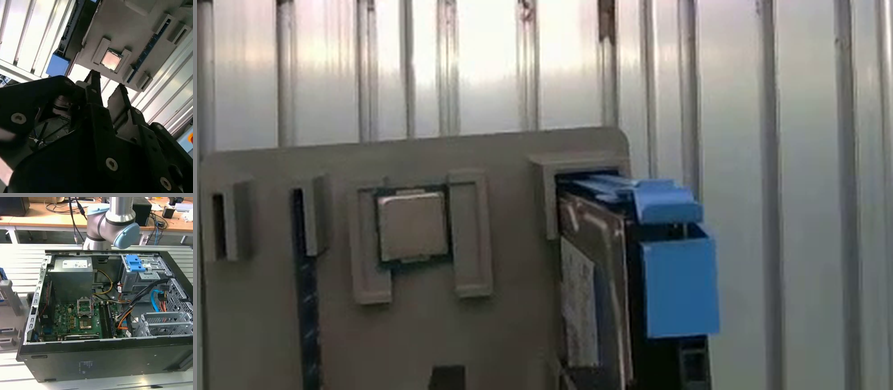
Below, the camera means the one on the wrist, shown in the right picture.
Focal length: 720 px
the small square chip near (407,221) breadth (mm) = 33
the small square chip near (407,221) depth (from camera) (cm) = 33.4
